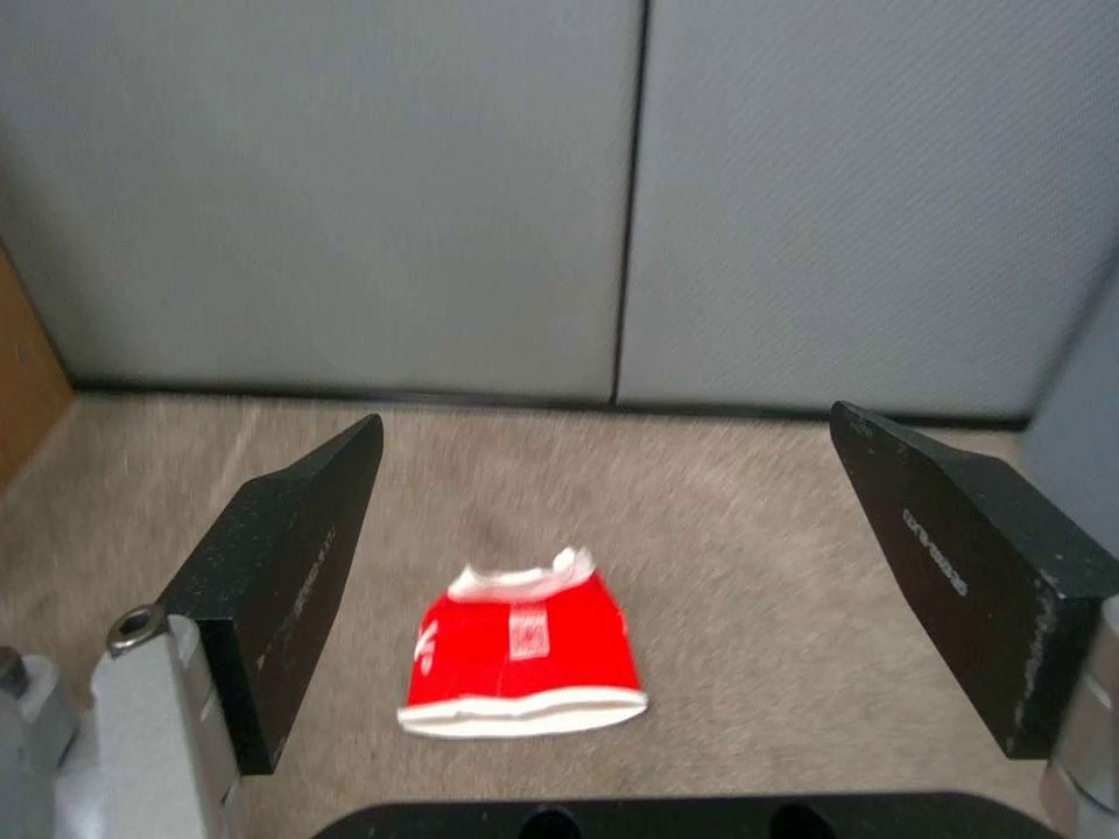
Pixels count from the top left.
Question: Okay, and how long is the carton?
Answer: 15.7 cm

